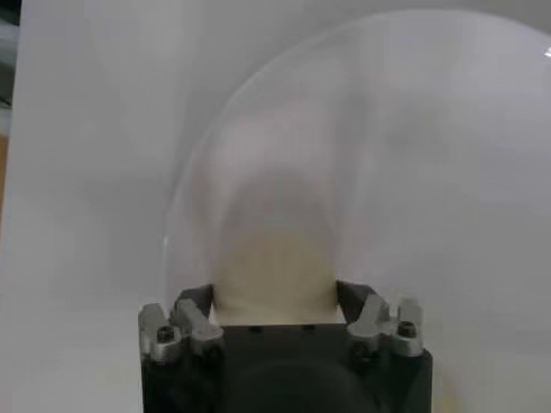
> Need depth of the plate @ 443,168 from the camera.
23.9 cm
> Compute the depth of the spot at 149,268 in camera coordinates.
25.0 cm
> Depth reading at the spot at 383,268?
24.2 cm
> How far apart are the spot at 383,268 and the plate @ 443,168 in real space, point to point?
7.5 cm
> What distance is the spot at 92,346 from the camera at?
25.1 cm
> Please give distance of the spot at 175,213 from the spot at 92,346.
11.6 cm
